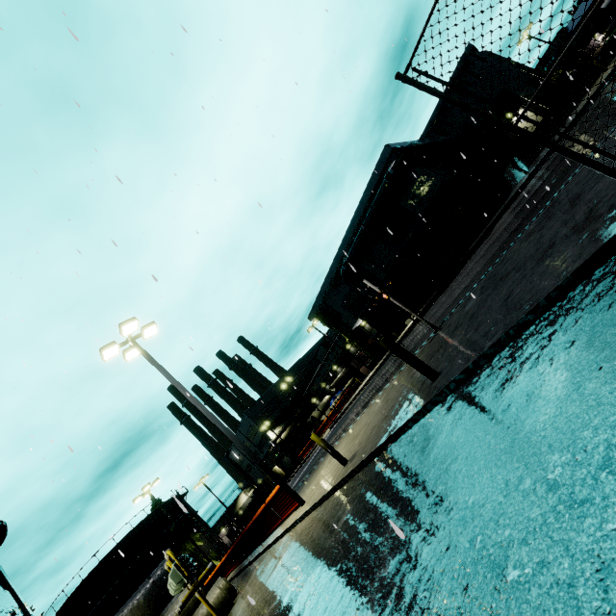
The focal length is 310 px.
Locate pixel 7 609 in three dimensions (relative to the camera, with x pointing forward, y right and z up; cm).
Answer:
(1795, -1753, -1759)

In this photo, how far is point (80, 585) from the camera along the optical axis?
114ft

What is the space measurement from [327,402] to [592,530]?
57.6 metres

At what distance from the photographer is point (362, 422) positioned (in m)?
11.7

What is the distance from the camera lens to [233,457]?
253ft

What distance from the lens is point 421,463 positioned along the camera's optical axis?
4020 mm

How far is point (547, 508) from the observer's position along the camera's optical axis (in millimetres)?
1794

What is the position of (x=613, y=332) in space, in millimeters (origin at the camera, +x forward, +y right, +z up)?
(2301, 2283, -183)

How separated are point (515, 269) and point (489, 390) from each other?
10.5ft

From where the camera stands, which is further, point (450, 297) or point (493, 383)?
point (450, 297)

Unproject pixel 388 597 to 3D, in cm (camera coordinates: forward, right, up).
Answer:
(266, 69, -249)

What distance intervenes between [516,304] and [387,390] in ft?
24.9

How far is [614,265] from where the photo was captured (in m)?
2.94

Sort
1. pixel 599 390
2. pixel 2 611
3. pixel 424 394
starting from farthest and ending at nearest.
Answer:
pixel 2 611 > pixel 424 394 > pixel 599 390

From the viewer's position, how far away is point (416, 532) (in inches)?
116

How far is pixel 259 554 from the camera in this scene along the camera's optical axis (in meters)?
14.2

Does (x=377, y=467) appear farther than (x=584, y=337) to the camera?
Yes

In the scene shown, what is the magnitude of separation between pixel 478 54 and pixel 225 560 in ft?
214

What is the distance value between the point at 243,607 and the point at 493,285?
11.3m

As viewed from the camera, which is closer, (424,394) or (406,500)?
(406,500)

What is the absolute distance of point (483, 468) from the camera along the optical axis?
265 centimetres

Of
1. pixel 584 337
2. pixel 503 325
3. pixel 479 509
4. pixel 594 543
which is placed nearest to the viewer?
pixel 594 543

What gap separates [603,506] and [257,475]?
8340 cm
